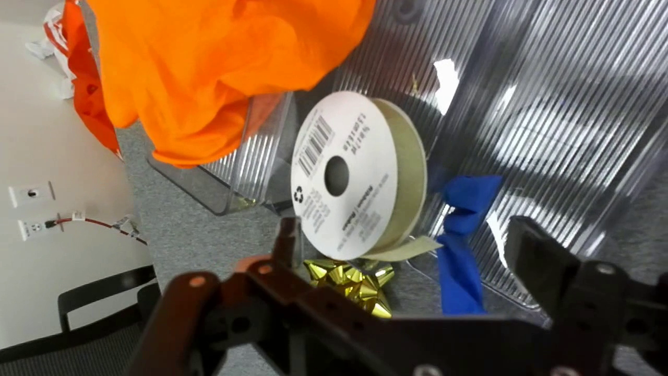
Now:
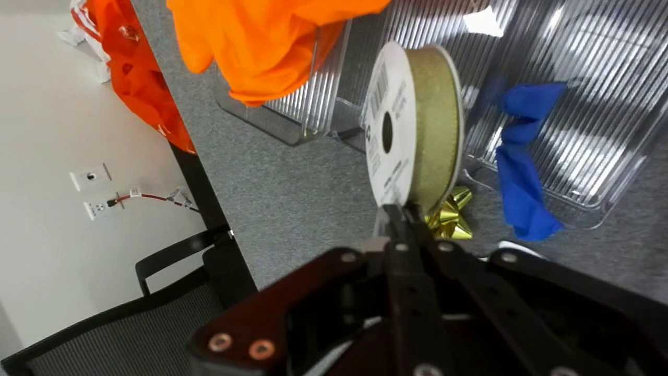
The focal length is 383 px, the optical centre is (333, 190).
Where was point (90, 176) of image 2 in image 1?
[31, 193]
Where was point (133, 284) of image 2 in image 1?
[53, 318]
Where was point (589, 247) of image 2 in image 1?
hidden
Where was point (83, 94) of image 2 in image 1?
[40, 107]
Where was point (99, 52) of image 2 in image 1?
[66, 69]
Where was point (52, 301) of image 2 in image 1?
out of view
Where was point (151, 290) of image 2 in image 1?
[72, 326]
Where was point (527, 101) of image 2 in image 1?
[468, 190]
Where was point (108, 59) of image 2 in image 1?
[73, 77]
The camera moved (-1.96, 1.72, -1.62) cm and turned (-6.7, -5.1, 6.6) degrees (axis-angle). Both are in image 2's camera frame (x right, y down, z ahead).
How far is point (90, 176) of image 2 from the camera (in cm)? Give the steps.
Same point in image 1: (31, 193)
Lens distortion: small
Without the rotation = (31, 193) rotated by (6.7, 5.1, -6.6) degrees = (82, 180)
Shift in x = 82 - 90 = -8 px, too small to triangulate
Estimated depth ≈ 149.0 cm
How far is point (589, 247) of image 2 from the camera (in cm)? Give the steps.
Same point in image 1: hidden, so can't triangulate
Estimated depth ≈ 24.3 cm
